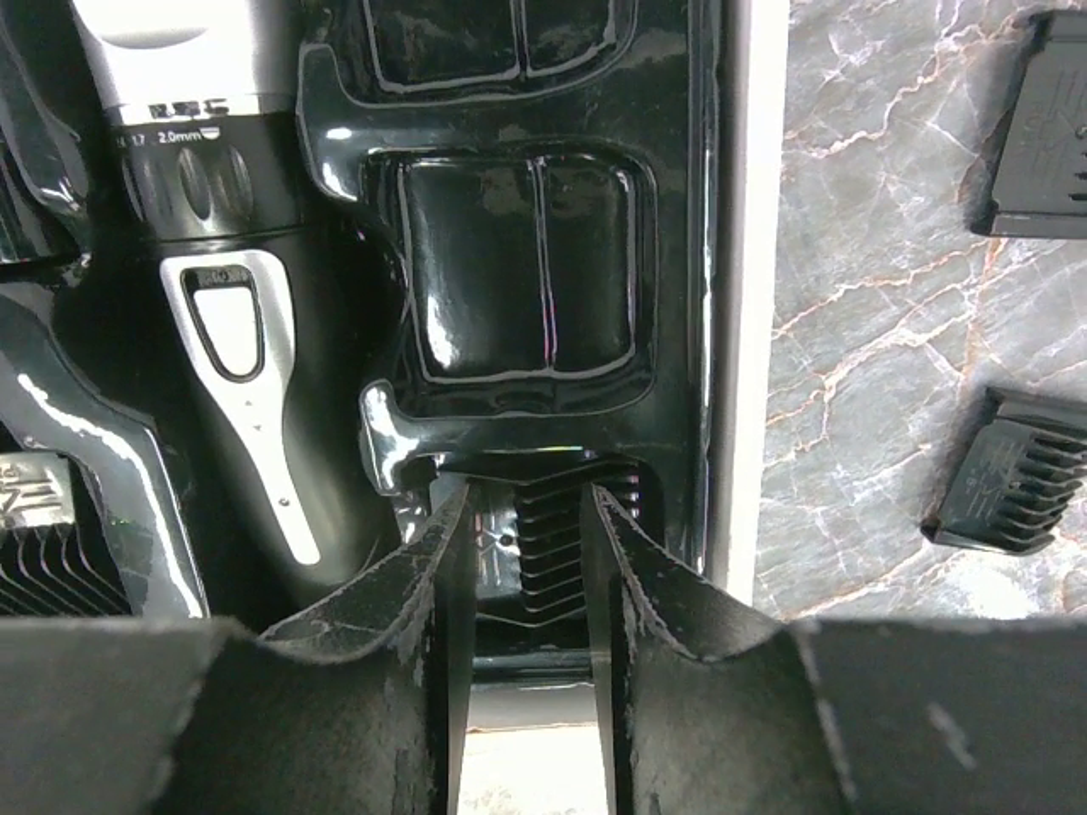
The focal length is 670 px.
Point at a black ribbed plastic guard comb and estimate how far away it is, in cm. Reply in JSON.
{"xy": [1016, 483], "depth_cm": 19.1}
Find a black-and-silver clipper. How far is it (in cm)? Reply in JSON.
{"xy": [194, 75], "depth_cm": 11.5}
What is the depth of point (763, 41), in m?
0.103
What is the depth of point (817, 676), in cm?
3.6
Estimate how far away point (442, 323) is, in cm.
13.9
